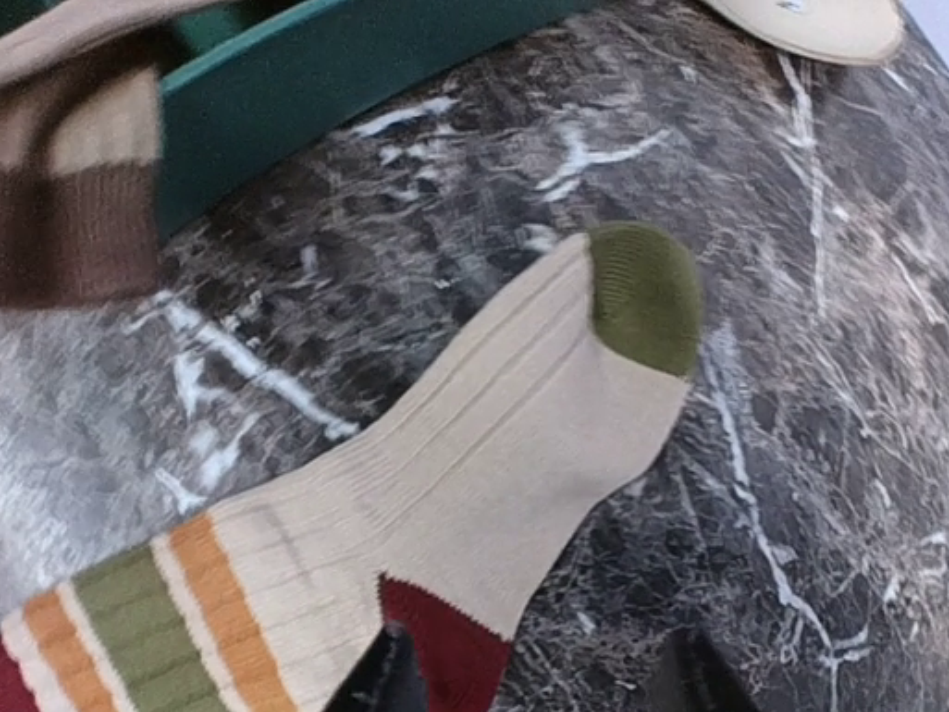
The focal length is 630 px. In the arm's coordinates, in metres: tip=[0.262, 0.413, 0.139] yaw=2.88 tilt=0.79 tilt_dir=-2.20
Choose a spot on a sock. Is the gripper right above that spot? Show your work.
Sock: pixel (180, 664)
Going straight down, the gripper lands at: (409, 584)
Error right in the image ≈ -0.073 m
Error up in the image ≈ -0.028 m
Image right, in the arm's axes = (cos(yaw), sin(yaw)) = (cos(2.88), sin(2.88)) = (-0.966, 0.259)
Image up, in the arm's axes = (-sin(yaw), cos(yaw)) = (-0.259, -0.966)
Move = error right * image right + error up * image up = -0.073 * (-0.966, 0.259) + (-0.028) * (-0.259, -0.966) = (0.078, 0.008) m
New position = tip + move = (0.262, 0.413) + (0.078, 0.008) = (0.340, 0.421) m
Distance to move = sqrt(0.078^2 + 0.008^2) = 0.078 m
Lined up (within 0.02 m)? 0.078 >= 0.02, so no
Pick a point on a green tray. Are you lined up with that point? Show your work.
Green tray: pixel (265, 73)
Going straight down, the gripper lands at: (409, 584)
Error right in the image ≈ -0.053 m
Error up in the image ≈ 0.127 m
Image right, in the arm's axes = (cos(yaw), sin(yaw)) = (cos(2.88), sin(2.88)) = (-0.966, 0.259)
Image up, in the arm's axes = (-sin(yaw), cos(yaw)) = (-0.259, -0.966)
Move = error right * image right + error up * image up = -0.053 * (-0.966, 0.259) + 0.127 * (-0.259, -0.966) = (0.018, -0.136) m
New position = tip + move = (0.262, 0.413) + (0.018, -0.136) = (0.280, 0.277) m
Distance to move = sqrt(0.018^2 + (-0.136)^2) = 0.137 m
Lined up (within 0.02 m)? 0.137 >= 0.02, so no
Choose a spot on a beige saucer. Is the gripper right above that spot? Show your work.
Beige saucer: pixel (833, 30)
Going straight down, the gripper lands at: (409, 584)
Error right in the image ≈ 0.204 m
Error up in the image ≈ 0.276 m
Image right, in the arm's axes = (cos(yaw), sin(yaw)) = (cos(2.88), sin(2.88)) = (-0.966, 0.259)
Image up, in the arm's axes = (-sin(yaw), cos(yaw)) = (-0.259, -0.966)
Move = error right * image right + error up * image up = 0.204 * (-0.966, 0.259) + 0.276 * (-0.259, -0.966) = (-0.269, -0.214) m
New position = tip + move = (0.262, 0.413) + (-0.269, -0.214) = (-0.007, 0.199) m
Distance to move = sqrt((-0.269)^2 + (-0.214)^2) = 0.344 m
Lined up (within 0.02 m)? 0.344 >= 0.02, so no
